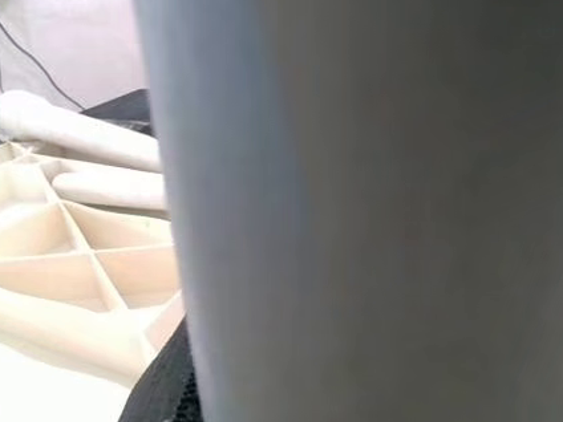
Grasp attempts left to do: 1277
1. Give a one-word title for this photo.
Obstructed
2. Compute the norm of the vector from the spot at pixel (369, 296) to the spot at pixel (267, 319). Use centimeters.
1.3
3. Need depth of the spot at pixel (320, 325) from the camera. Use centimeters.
6.2
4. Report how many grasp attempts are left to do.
There are 1277 grasp attempts left to do.
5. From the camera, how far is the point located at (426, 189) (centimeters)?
5.5
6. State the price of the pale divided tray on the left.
Can't tell from the photo.
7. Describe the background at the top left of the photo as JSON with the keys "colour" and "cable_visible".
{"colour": "pale pinkish white", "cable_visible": true}
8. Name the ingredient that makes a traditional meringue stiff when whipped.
Egg whites
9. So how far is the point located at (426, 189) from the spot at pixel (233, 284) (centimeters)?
2.6
